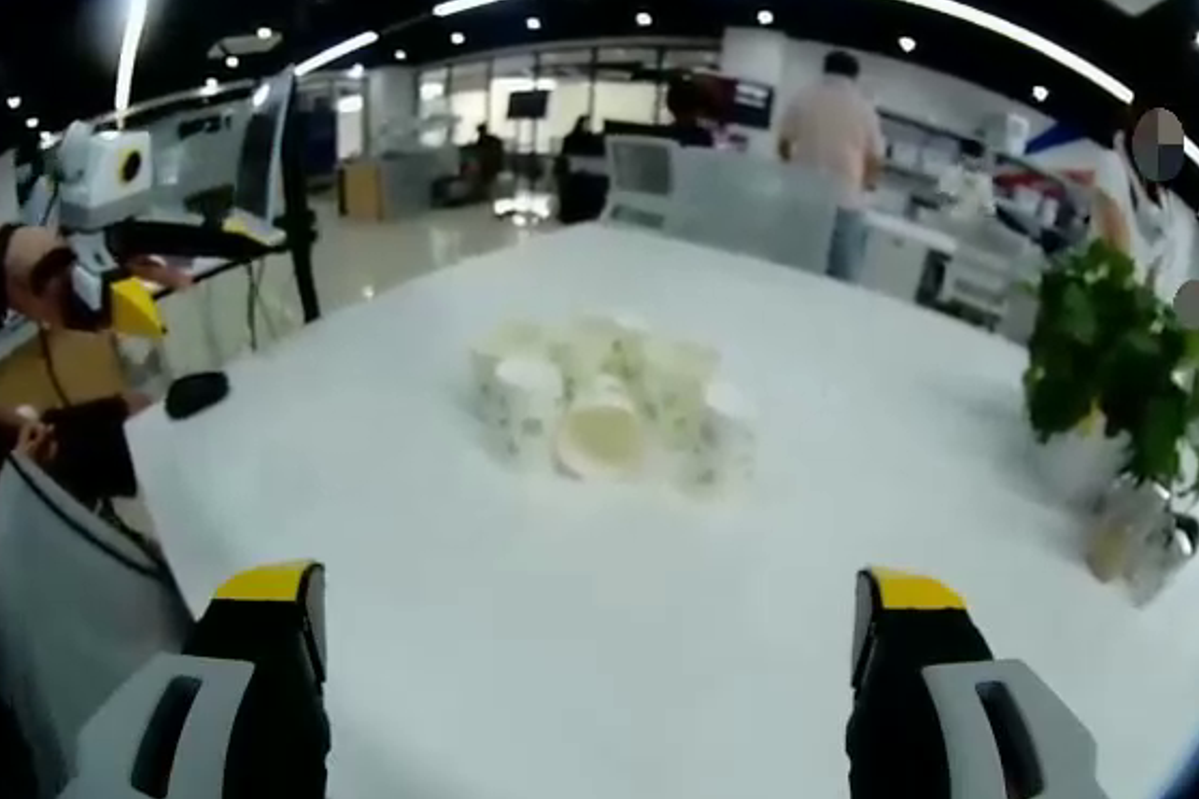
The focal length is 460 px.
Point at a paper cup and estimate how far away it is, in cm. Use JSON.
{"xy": [601, 427], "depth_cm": 36.5}
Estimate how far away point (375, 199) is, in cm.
466.3
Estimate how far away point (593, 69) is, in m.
4.845
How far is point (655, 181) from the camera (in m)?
2.168
